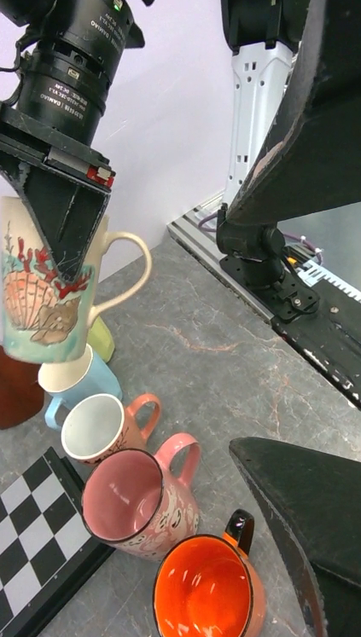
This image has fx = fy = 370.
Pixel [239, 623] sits 33.5 centimetres from the camera.
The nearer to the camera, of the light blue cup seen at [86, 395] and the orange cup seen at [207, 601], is the orange cup.
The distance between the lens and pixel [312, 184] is 10.7 centimetres.
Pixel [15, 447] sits 57.4 centimetres from the camera.
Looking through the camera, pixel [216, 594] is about 35.5 centimetres away.
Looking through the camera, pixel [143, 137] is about 70.7 centimetres away.
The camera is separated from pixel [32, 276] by 30.8 centimetres.
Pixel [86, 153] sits 26.6 centimetres from the camera.
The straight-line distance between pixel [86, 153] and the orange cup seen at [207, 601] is 41.8 centimetres.
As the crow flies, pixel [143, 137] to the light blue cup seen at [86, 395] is 50.0 centimetres.
